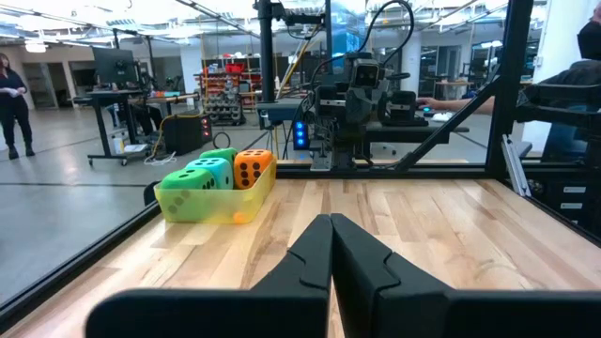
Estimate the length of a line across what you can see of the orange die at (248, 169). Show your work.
Real span ≈ 7.3 cm
Opposite edges: (234, 169), (265, 169)
Apparent span = 265 − 234 = 31 px
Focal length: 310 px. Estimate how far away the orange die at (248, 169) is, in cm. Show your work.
Distance = focal length × real span ÷ apparent span = 310 × 7.3 ÷ 31 = 73.0 cm
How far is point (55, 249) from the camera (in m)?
2.196
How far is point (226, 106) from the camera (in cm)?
531.3
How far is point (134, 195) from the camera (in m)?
3.156
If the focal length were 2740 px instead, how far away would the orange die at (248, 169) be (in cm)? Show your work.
Distance = focal length × real span ÷ apparent span = 2740 × 7.3 ÷ 31 = 645.2 cm
